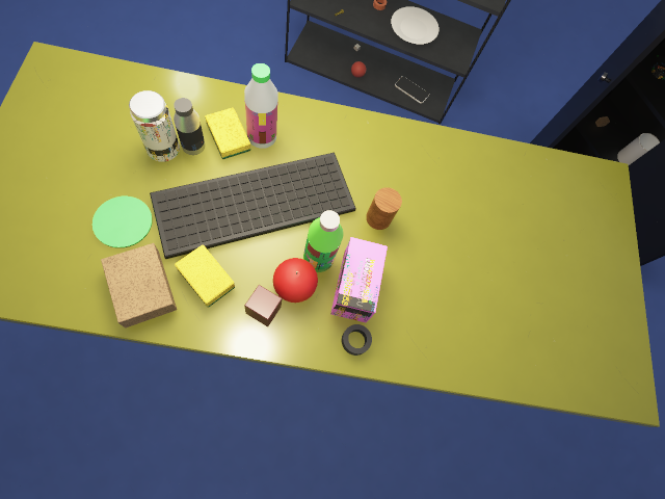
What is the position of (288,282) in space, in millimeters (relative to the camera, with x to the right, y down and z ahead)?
(-73, 53, 750)

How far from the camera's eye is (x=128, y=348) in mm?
1466

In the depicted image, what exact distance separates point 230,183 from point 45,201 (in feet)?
1.062

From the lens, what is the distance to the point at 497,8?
144.5cm

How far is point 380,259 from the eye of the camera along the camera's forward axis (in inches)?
30.51

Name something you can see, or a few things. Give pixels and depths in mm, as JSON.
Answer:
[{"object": "coaster", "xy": [122, 221], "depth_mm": 815}, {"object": "sponge", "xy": [205, 276], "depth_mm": 774}, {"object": "jar", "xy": [154, 125], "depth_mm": 766}, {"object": "box", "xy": [138, 285], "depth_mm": 742}]

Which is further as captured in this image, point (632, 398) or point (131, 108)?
point (632, 398)

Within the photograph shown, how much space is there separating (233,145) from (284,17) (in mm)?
1452

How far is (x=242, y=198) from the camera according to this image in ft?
2.783

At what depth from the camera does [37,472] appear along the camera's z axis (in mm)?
1313

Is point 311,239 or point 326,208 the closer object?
point 311,239

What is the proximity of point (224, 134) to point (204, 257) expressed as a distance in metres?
0.253

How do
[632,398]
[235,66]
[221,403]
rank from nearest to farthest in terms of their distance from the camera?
[632,398] < [221,403] < [235,66]

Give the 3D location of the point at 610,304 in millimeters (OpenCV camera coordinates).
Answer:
(538, 106, 890)

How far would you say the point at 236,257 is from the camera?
823 mm

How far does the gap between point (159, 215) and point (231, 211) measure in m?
0.125

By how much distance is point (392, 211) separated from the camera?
31.96 inches

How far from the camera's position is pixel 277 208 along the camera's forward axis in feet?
2.790
